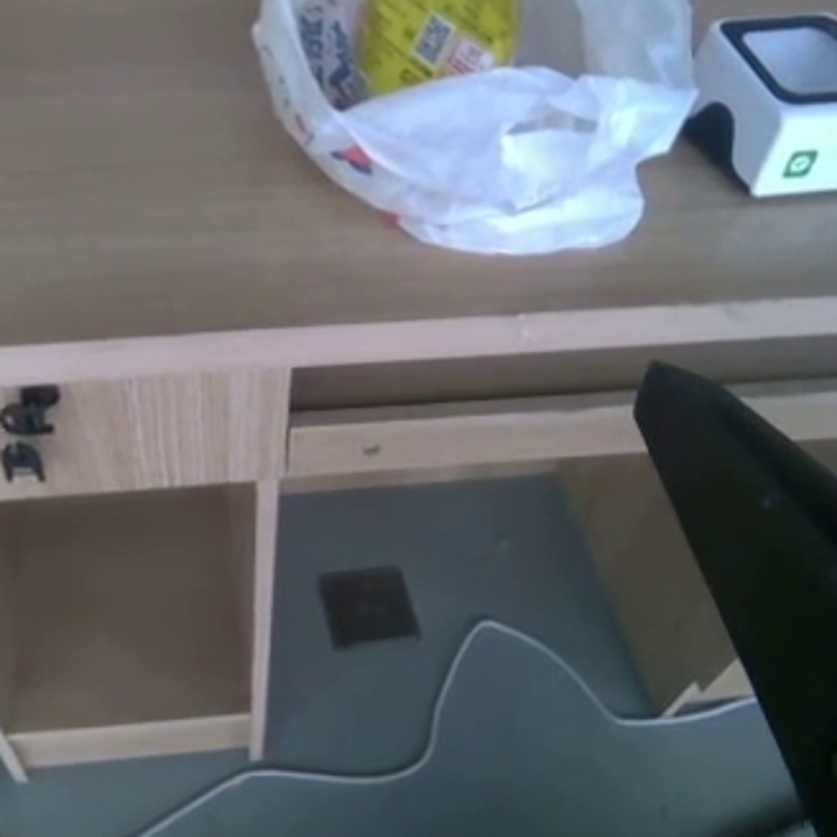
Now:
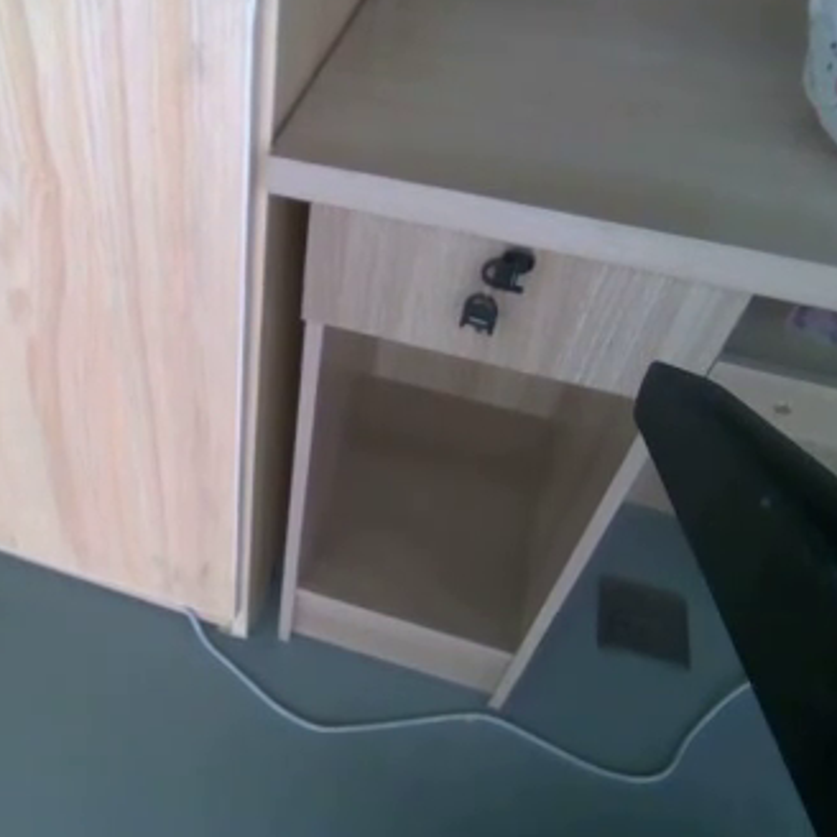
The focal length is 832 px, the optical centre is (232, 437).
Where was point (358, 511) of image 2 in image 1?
[52, 618]
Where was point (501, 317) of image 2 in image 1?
[49, 457]
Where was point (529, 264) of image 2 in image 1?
[52, 397]
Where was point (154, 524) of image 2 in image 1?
out of view
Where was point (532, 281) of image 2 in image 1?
[64, 413]
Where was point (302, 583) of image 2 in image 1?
[9, 730]
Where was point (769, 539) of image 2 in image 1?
on the gripper
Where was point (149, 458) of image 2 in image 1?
out of view
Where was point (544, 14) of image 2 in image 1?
[19, 78]
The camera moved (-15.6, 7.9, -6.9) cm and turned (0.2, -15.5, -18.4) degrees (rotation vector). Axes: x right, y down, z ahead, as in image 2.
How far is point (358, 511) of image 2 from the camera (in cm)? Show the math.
Same point in image 1: (52, 618)
Lens distortion: small
Corrected for the turn = (52, 618) rotated by (-0.2, 15.5, 18.4) degrees = (229, 587)
Parallax in x = 229 - 358 = -129 px
Pixels from centre = 229 - 232 = -3 px
Depth = (focal length * move right - pixels from centre * move ahead) / parallax = (832 * (-15.6) - (-3) * (-6.9)) / (-129) = (-12979.2 - 20.7) / (-129) = -12999.9 / (-129) = 100.8 cm
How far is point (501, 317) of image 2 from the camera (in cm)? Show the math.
Same point in image 1: (49, 457)
Lens distortion: small
Corrected for the turn = (49, 457) rotated by (-0.2, 15.5, 18.4) degrees = (276, 437)
Parallax in x = 276 - 501 = -225 px
Pixels from centre = 276 - 232 = 44 px
Depth = (focal length * move right - pixels from centre * move ahead) / parallax = (832 * (-15.6) - 44 * (-6.9)) / (-225) = (-12979.2 - (-303.6)) / (-225) = -12675.6 / (-225) = 56.3 cm
